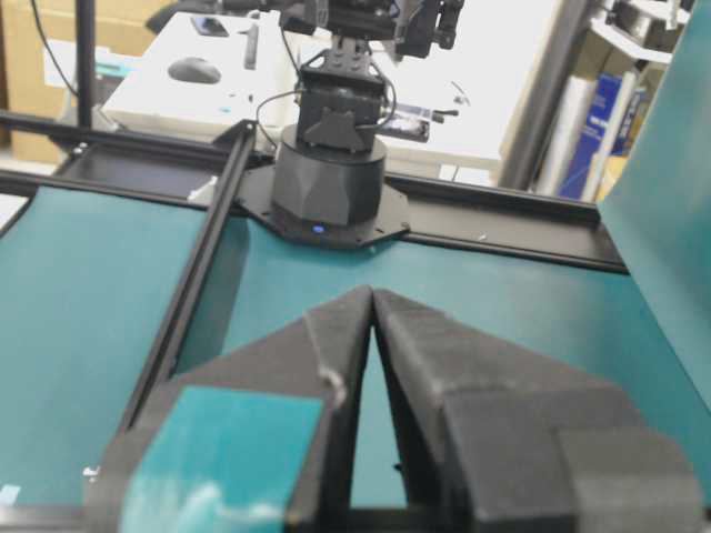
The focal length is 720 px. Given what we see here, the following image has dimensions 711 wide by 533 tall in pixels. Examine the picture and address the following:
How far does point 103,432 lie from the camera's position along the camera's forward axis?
1.668 ft

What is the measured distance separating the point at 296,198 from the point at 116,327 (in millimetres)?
262

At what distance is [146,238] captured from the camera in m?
0.744

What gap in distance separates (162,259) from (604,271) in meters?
0.516

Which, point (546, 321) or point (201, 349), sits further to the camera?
point (546, 321)

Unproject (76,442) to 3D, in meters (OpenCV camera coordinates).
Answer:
(-0.189, 0.114, 0.496)

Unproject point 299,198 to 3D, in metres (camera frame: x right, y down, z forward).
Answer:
(-0.057, -0.085, 0.787)

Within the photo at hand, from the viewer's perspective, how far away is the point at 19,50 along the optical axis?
2312 millimetres

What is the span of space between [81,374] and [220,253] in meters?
0.227

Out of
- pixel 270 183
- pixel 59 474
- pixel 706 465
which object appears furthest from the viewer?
pixel 270 183

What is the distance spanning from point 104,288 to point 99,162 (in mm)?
281

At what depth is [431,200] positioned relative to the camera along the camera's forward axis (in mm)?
958

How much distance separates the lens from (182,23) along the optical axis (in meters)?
1.504

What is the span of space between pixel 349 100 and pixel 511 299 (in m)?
0.271

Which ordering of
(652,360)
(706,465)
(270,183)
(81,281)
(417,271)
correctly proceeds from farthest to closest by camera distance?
(270,183), (417,271), (652,360), (81,281), (706,465)

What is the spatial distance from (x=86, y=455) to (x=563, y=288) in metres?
0.544

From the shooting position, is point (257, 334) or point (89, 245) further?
point (89, 245)

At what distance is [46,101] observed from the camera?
239.4 cm

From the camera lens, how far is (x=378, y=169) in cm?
79.5

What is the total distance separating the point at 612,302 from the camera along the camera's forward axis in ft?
2.653

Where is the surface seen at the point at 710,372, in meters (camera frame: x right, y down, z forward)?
(0.303, 0.081, 0.610)

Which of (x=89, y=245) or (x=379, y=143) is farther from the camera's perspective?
(x=379, y=143)

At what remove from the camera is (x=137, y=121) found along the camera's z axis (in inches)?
41.40
